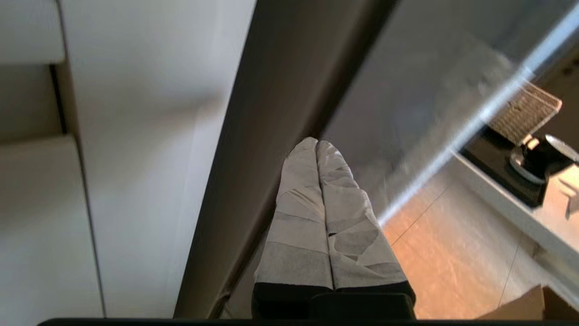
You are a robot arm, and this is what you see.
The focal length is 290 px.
Q1. How far is the spot at <448, 219> from me, looking through this camera (meters)?
A1. roughly 1.89 m

Q2. How far is the spot at <501, 278> from me, looking through this camera (meters)?
A2. roughly 1.64 m

Q3. How far is the spot at <439, 198> from me, looking through this camera (meters)?
A3. roughly 2.03 m

